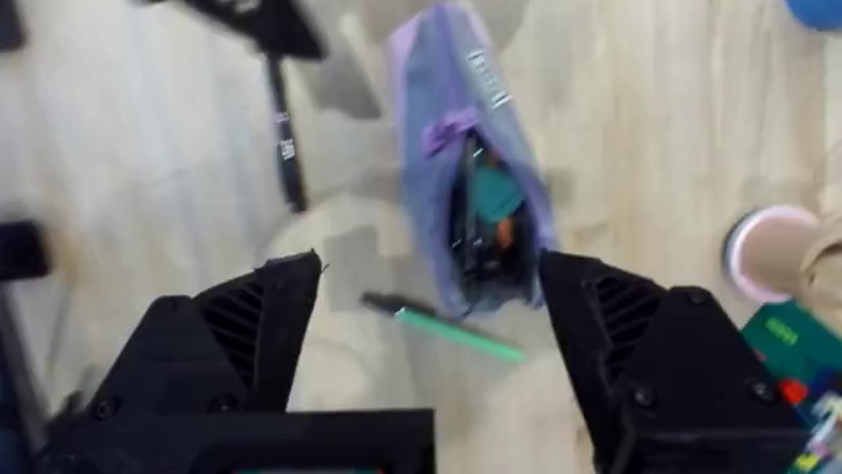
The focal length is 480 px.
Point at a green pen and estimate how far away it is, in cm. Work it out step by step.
Pixel: (392, 304)
Opposite edges: (363, 294), (523, 359)
Size in pixels = √((523 - 363)² + (359 - 294)²) = 173 px
Actual size ≈ 14.7 cm
Depth = focal length · actual size / size in pixels = 480 · 14.7 / 173 = 40.8 cm
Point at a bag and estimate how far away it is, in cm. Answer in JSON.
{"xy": [475, 191], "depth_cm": 35.4}
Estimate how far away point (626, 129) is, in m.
0.39
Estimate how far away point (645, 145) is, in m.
0.39
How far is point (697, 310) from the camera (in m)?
0.13
